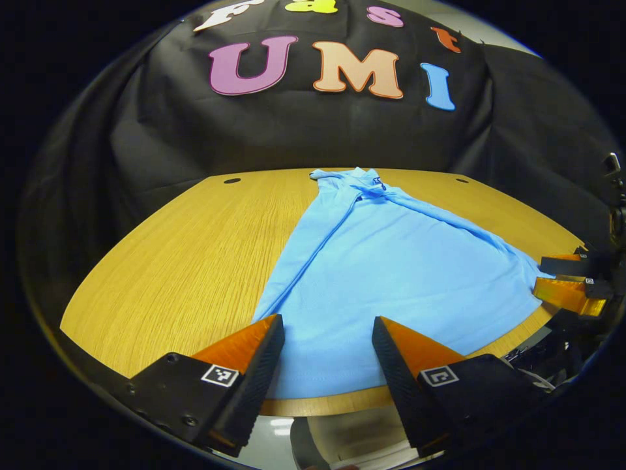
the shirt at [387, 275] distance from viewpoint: 20.2 centimeters.
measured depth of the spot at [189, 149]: 59.7 centimeters.
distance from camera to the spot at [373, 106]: 57.6 centimeters.
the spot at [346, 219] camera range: 31.3 centimeters.
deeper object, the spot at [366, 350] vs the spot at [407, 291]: The spot at [407, 291].
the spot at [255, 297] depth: 18.3 centimeters.
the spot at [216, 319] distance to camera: 15.6 centimeters.
